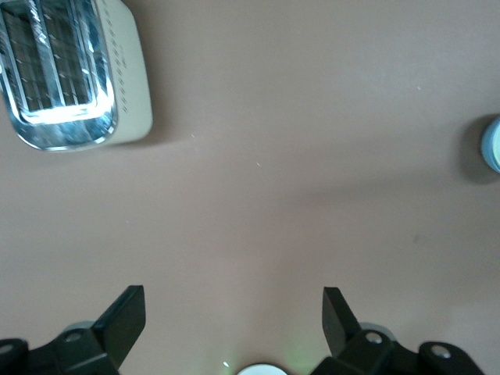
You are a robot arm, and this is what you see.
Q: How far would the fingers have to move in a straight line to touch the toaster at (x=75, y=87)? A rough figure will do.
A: 41cm
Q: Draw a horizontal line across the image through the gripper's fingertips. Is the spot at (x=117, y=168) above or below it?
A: above
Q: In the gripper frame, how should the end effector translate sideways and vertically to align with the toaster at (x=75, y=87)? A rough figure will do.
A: left 24cm, up 18cm
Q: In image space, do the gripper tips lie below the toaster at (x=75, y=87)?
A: yes
